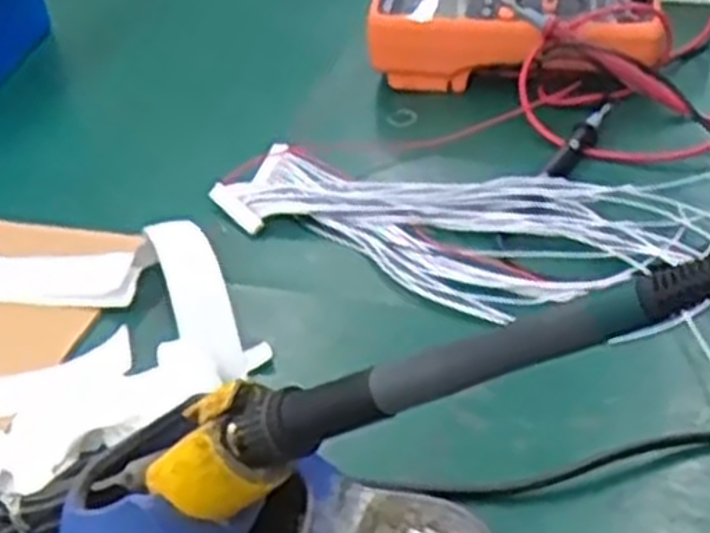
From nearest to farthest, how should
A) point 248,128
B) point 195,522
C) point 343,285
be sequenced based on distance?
point 195,522 → point 343,285 → point 248,128

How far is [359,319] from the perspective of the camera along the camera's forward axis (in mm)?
513

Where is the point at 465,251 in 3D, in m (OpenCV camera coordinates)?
(0.057, -0.008, 0.539)

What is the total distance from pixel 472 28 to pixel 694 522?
13.77 inches

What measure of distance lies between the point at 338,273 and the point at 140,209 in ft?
0.512

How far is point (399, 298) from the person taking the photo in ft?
1.709

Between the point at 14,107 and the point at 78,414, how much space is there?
34.6 centimetres

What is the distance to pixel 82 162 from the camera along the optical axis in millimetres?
674

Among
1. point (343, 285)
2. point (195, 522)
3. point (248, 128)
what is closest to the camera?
point (195, 522)

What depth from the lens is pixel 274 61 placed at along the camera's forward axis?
27.89 inches

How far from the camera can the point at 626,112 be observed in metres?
0.645

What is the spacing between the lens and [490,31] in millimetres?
637

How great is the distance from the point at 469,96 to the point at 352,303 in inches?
7.75

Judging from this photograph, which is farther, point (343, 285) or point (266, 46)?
point (266, 46)

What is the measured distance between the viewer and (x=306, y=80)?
69.8cm

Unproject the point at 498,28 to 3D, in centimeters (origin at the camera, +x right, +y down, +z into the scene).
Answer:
(8.6, -14.2, 63.4)

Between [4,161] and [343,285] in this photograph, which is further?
[4,161]

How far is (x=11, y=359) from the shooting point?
0.515 meters

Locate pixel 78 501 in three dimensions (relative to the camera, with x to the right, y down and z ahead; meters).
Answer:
(-0.095, 0.082, 0.379)

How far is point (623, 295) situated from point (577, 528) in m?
0.153

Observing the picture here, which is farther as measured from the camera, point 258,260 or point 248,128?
point 248,128

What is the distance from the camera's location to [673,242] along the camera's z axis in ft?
1.691

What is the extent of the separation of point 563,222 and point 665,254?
0.056 metres
